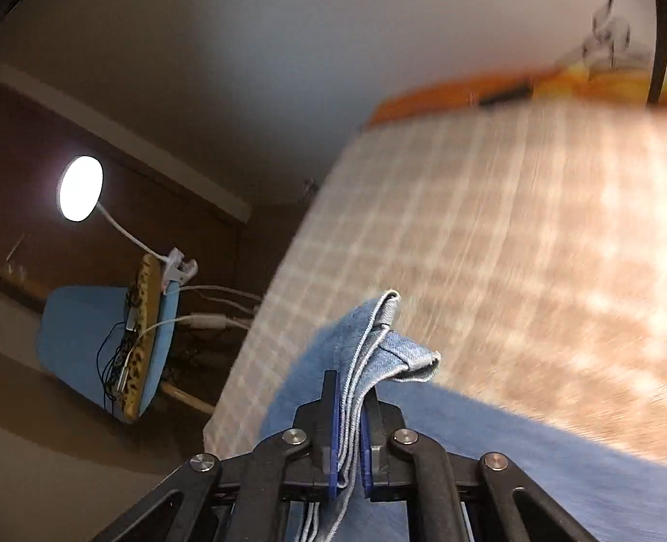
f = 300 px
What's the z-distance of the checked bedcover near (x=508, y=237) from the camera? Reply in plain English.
Approximately 0.188 m.
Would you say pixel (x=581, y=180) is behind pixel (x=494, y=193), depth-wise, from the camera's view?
No
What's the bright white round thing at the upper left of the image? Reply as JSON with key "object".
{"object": "lamp"}
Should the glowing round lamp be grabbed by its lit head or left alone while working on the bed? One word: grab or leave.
Leave
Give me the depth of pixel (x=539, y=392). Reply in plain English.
0.128 m, roughly.
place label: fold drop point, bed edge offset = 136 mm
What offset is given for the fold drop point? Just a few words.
136 mm
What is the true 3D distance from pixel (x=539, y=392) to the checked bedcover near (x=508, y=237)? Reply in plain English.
Approximately 0.111 m.
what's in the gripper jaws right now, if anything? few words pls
Folded blue denim fabric
